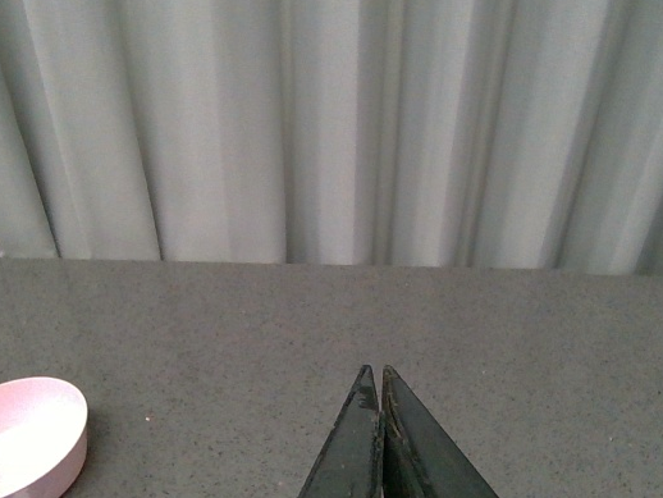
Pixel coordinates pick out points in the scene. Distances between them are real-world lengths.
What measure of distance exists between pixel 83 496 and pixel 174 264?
0.35m

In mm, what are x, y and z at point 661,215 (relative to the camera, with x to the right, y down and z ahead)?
(439, -44, 684)

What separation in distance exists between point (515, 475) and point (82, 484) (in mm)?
349

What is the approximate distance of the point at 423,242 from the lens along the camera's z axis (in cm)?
70.6

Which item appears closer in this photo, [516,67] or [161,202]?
[516,67]

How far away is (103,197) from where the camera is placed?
646mm

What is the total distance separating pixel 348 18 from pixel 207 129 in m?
0.20

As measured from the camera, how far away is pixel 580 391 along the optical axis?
19.50 inches

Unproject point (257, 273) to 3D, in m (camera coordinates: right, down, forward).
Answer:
(-0.098, 0.032, 0.674)

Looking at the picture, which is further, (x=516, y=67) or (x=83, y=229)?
(x=83, y=229)

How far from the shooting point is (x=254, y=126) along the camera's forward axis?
0.61 m

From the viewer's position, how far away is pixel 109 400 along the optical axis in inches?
18.71

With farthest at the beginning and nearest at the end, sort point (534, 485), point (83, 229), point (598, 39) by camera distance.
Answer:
point (83, 229) > point (598, 39) > point (534, 485)

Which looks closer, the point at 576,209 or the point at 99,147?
the point at 99,147

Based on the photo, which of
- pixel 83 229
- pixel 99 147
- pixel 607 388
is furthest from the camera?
pixel 83 229

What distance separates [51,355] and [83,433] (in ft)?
0.59

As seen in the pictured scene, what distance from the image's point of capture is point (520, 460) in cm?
42.3

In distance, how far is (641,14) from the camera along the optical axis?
58.4 centimetres

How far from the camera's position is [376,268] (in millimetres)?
692

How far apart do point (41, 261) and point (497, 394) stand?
60.8 centimetres

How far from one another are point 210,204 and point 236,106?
0.14 metres

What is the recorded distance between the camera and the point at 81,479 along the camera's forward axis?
0.40 metres

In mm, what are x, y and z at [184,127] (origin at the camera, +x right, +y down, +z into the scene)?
(-176, -146, 610)
